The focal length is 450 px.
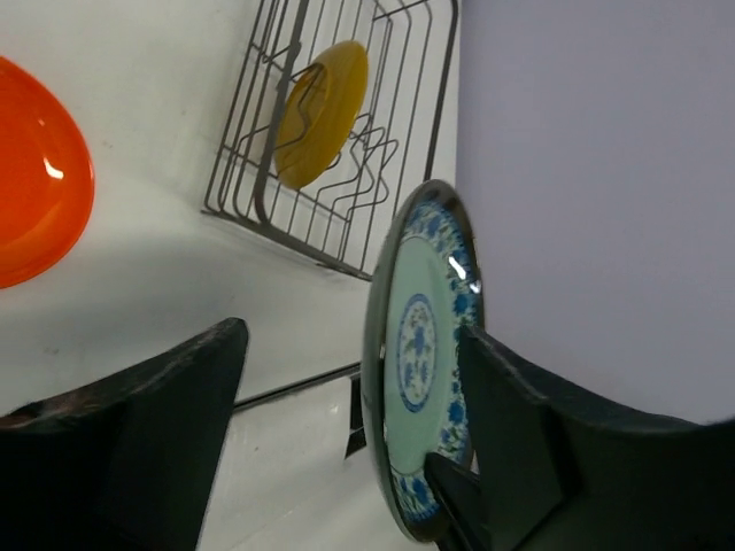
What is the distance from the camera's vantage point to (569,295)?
2.677 ft

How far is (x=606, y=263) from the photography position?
2.553 ft

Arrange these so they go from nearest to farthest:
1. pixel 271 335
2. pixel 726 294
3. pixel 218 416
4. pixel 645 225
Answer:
pixel 218 416
pixel 271 335
pixel 726 294
pixel 645 225

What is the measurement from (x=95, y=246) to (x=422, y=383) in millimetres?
276

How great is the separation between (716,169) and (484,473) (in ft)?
2.612

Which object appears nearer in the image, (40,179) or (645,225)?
(40,179)

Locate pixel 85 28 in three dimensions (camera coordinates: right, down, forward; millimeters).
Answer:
(-206, -184, 326)

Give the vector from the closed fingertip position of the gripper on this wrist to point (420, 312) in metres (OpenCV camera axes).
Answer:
(0.032, -0.001, 0.066)

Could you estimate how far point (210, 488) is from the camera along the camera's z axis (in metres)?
0.122

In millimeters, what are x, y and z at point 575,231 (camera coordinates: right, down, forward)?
(374, -87, 805)

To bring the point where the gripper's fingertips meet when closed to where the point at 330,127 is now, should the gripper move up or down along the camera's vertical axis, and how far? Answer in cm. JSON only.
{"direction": "up", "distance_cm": 14.5}

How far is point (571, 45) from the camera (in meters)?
0.798

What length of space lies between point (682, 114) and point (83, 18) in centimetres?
80.9

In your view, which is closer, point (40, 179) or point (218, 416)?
point (218, 416)

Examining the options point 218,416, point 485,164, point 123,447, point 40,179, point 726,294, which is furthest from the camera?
point 485,164

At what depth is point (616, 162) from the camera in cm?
76.4

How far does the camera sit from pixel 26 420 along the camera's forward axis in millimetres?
64

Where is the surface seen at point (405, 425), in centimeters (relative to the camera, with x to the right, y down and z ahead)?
(1.7, 6.6, 20.4)

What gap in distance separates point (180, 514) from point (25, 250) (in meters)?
0.281

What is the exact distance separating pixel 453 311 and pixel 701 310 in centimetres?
66.4

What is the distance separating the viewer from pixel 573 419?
6.9 cm

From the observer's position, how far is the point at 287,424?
0.527 m

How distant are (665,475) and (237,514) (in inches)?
19.98

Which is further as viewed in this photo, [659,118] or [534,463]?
[659,118]

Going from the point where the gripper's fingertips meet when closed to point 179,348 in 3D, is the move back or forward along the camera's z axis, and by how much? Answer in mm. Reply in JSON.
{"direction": "back", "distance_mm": 36}

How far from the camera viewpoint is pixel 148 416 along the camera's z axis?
0.087 meters

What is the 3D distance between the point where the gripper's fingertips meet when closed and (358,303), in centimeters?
48.9
